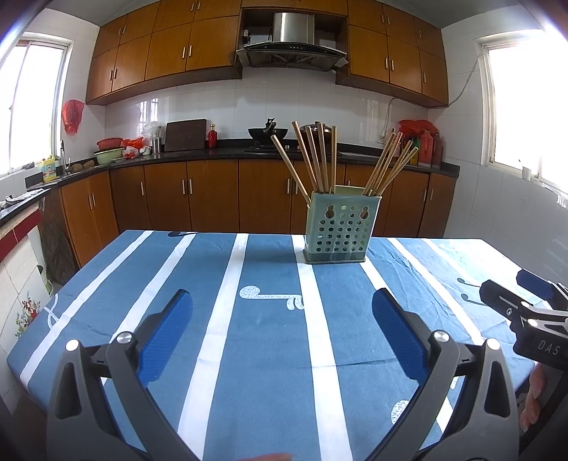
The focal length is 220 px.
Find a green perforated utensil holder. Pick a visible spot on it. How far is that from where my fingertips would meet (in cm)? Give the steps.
Where the fingertips would meet: pixel (283, 288), depth ≈ 13.1 cm
Green perforated utensil holder: pixel (340, 223), depth ≈ 38.9 cm
Ahead = object depth - fingertip depth = 38.9 - 13.1 = 25.8 cm
Right of the fingertips ≈ 10.4 cm
Down from the fingertips ≈ -5.0 cm
Distance = sqrt(ahead^2 + right^2 + down^2) = sqrt(25.8^2 + 10.4^2 + (-5.0)^2) = 28.3 cm
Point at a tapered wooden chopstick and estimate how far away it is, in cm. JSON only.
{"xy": [312, 179], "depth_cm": 34.6}
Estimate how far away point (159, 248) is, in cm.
42.9
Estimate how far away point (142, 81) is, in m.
1.225
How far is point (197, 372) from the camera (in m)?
0.189
